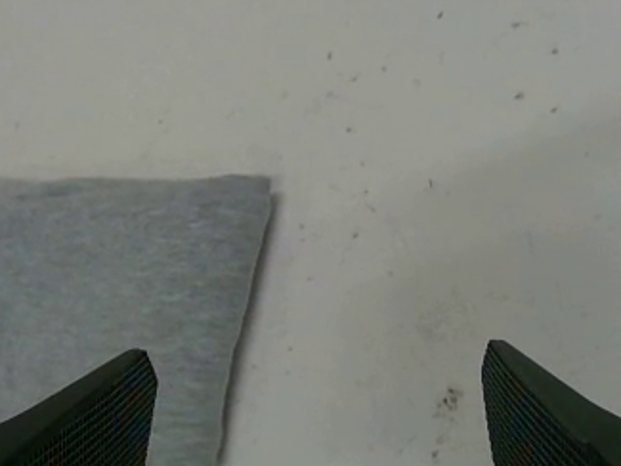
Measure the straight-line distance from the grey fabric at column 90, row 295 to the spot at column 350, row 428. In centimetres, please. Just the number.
13.9

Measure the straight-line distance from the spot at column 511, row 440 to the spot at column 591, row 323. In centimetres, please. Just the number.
11.3

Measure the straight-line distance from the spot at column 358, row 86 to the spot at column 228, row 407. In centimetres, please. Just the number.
14.0

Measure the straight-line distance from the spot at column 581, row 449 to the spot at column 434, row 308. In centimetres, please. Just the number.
16.9

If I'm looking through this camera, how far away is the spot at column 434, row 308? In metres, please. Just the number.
0.257

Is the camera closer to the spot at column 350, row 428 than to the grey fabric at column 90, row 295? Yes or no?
Yes.

